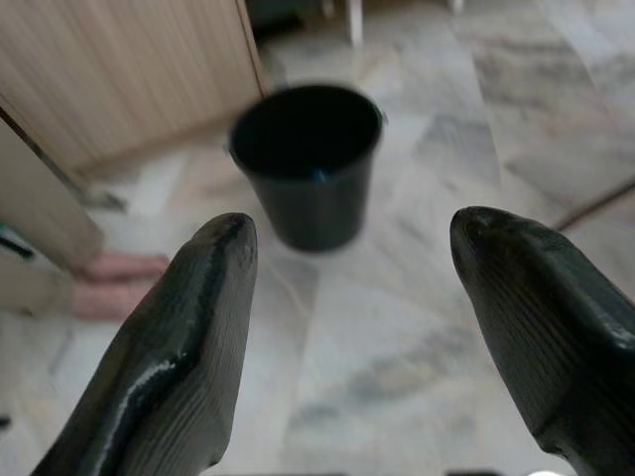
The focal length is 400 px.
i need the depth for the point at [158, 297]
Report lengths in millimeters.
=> 63 millimetres
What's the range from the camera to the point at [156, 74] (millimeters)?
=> 950 millimetres
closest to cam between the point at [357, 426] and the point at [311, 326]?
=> the point at [357, 426]
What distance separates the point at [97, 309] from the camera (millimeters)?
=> 853 millimetres
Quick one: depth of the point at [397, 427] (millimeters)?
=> 690 millimetres
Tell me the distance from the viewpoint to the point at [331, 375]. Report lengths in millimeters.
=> 756 millimetres
